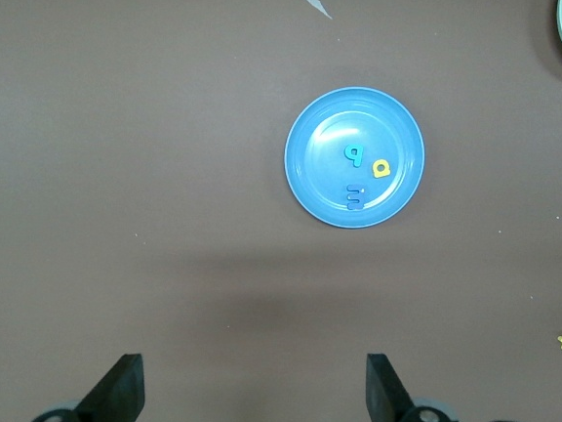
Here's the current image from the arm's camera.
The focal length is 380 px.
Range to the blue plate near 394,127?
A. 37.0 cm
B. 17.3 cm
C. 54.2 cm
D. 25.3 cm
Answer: C
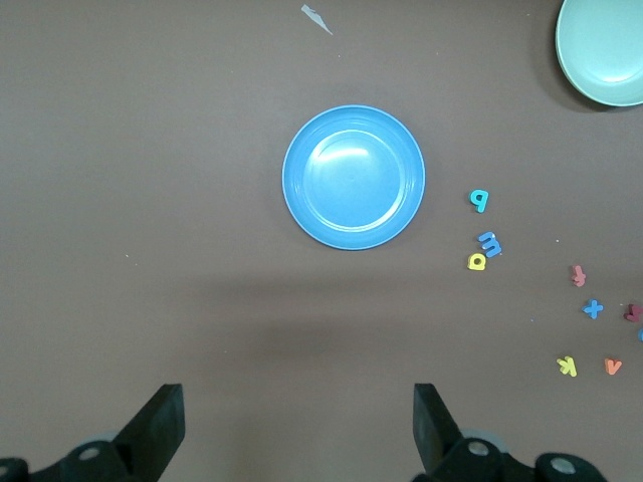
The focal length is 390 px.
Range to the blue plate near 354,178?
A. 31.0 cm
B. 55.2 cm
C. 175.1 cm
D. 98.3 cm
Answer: B
